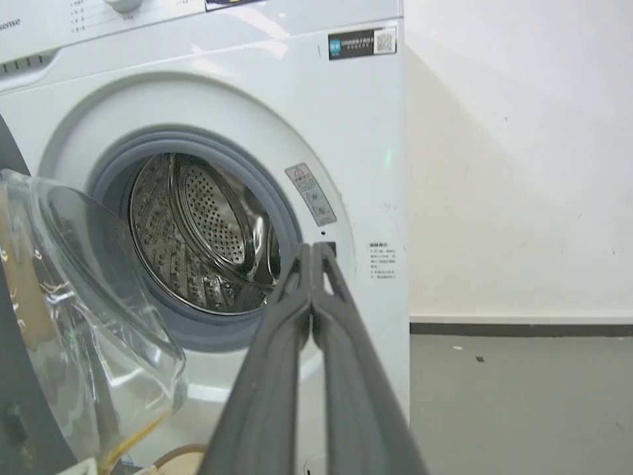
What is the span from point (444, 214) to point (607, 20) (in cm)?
52.6

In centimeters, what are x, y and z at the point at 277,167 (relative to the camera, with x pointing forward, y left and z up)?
(39.2, 4.8, 8.5)

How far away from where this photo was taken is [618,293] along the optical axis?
0.856 meters

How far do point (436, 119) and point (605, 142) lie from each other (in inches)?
15.31

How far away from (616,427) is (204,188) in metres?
1.044

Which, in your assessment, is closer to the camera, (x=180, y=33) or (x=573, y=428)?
(x=180, y=33)

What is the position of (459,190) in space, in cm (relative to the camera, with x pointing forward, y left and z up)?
(84.1, -36.7, 12.0)

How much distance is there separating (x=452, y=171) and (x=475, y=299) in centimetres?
37.2

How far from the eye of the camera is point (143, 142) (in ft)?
1.355

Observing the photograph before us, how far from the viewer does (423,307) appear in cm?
96.8

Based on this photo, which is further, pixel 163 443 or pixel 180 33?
pixel 163 443

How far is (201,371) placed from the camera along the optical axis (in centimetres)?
52.5

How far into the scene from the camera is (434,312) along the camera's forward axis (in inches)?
37.99

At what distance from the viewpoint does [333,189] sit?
384 mm

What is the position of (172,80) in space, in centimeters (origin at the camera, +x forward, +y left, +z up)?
(38.1, 17.4, 19.0)

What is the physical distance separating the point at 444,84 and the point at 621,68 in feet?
1.219

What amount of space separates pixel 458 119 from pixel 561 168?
274 millimetres

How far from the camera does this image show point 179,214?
822mm

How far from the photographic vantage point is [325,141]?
0.358m

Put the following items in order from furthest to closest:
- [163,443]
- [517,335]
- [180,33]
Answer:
1. [517,335]
2. [163,443]
3. [180,33]

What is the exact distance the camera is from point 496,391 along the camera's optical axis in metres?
0.771

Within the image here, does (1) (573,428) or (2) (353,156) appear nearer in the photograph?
(2) (353,156)

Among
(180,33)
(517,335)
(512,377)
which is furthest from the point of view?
(517,335)
